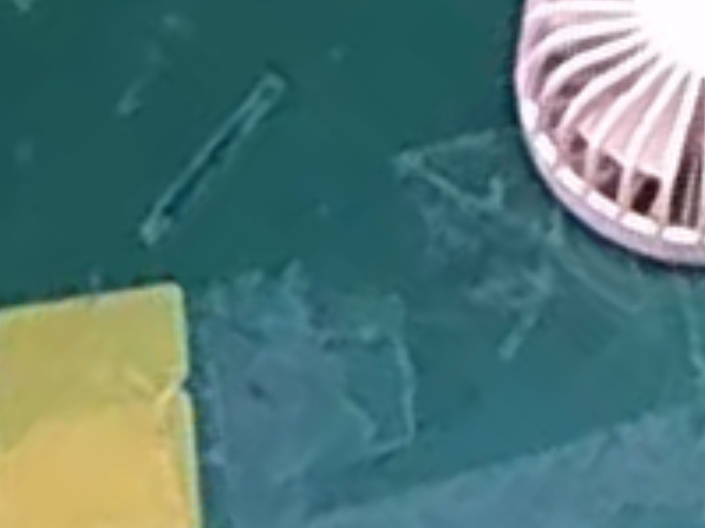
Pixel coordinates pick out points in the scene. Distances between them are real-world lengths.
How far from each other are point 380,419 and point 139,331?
5.9 centimetres

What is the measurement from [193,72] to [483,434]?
0.118 meters

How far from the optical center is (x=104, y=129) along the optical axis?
0.545 m

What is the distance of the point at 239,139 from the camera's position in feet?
1.783

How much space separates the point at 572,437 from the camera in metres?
0.501

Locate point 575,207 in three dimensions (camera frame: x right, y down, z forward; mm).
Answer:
(50, -13, 505)

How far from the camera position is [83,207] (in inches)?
21.15

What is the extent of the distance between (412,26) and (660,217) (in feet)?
0.295

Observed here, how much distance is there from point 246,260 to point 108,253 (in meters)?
0.032

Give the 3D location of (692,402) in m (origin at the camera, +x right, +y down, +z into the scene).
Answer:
(0.076, 0.031, 0.502)

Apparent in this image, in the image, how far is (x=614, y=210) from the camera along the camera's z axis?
0.502m

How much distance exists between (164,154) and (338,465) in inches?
3.57

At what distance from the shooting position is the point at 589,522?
1.612 feet

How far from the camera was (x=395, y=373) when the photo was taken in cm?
51.2

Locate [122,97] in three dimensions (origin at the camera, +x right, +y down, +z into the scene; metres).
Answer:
(-0.055, -0.040, 0.549)

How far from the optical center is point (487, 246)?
1.713 ft

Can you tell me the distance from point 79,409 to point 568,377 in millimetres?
109

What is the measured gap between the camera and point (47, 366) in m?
0.518
